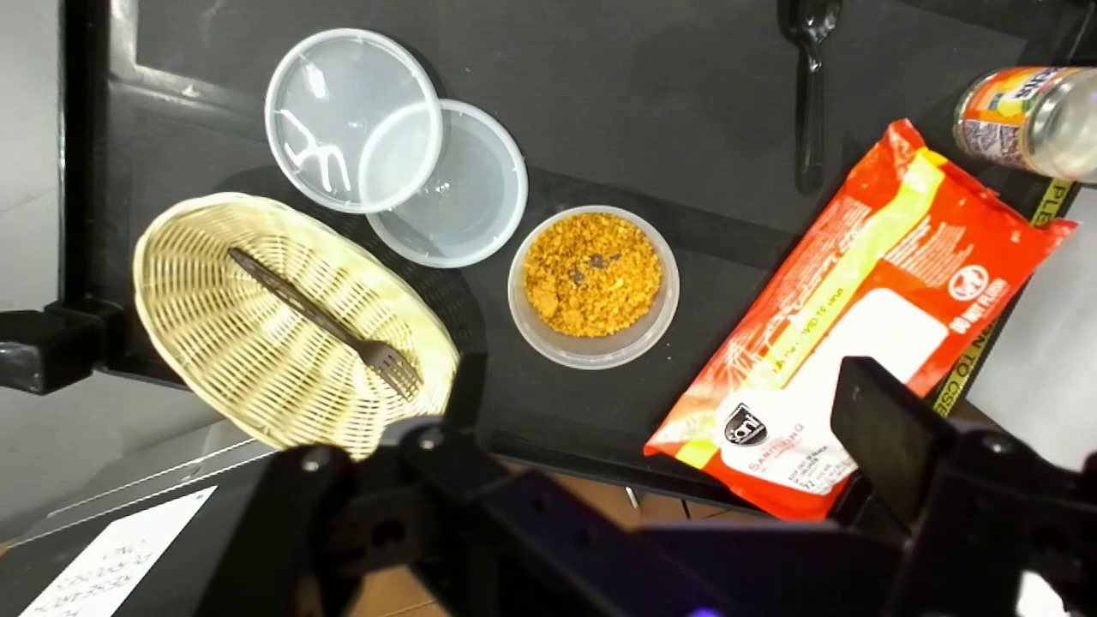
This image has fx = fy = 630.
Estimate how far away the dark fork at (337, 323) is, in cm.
47.1
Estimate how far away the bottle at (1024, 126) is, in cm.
39.5
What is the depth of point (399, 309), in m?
0.470
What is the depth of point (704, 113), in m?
0.431
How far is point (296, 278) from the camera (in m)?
0.473
